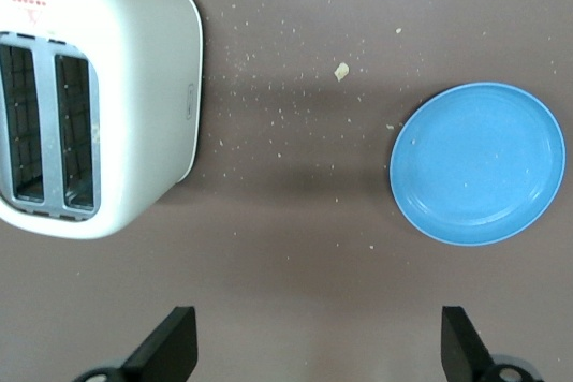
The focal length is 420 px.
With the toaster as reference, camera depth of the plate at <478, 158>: farther.
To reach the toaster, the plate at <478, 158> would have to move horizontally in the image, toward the left.
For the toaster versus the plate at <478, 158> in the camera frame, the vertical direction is up.
